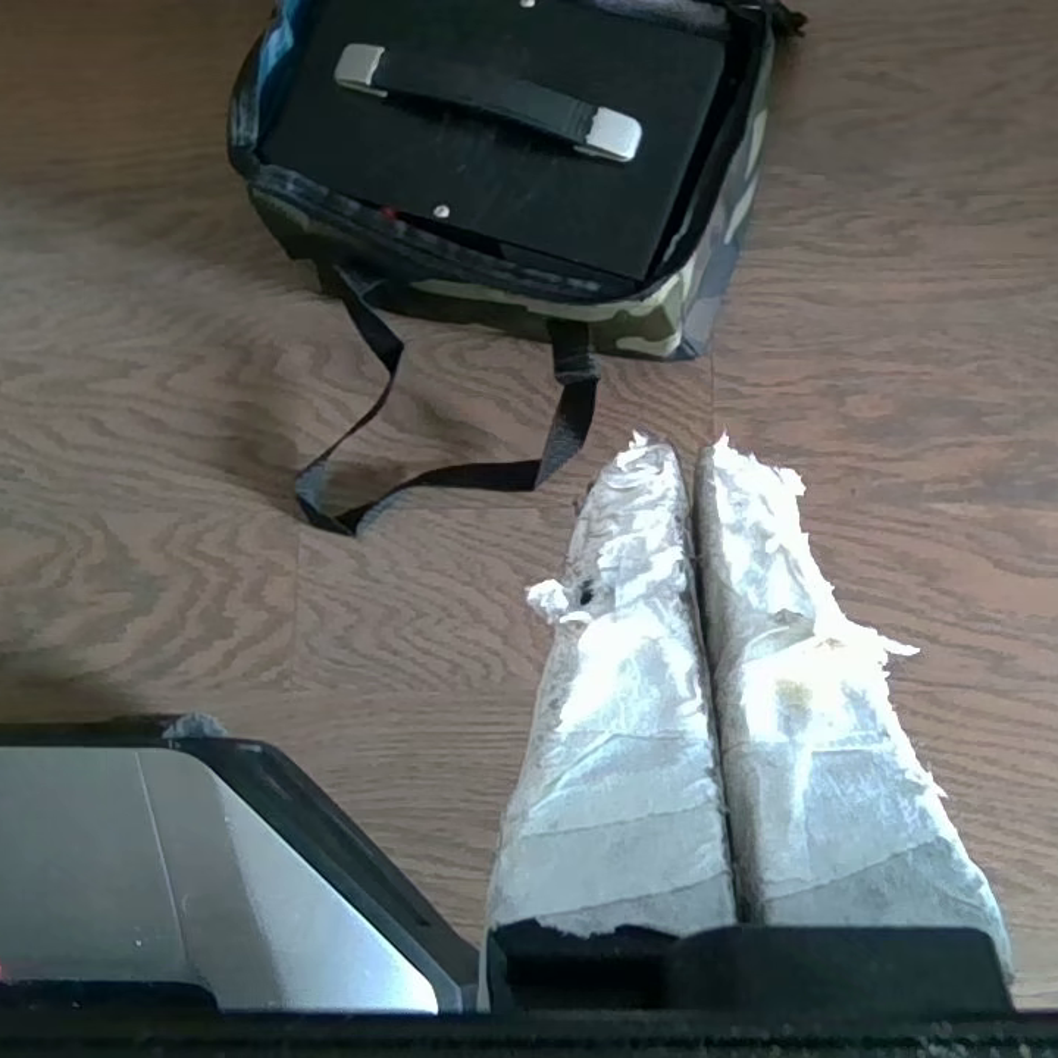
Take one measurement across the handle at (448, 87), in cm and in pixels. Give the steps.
Actual size ≈ 19.1 cm
Edge pixels: (339, 57), (639, 140)
Size in pixels = √((639 − 339)² + (140 − 57)²) = 311 px
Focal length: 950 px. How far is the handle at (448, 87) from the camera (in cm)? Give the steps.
Depth = focal length × actual size / size in pixels = 950 × 19.1 / 311 = 58.3 cm
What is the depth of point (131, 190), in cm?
73.9
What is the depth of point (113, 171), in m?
0.743
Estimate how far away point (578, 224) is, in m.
0.555
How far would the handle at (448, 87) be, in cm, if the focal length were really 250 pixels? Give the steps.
Depth = focal length × actual size / size in pixels = 250 × 19.1 / 311 = 15.4 cm
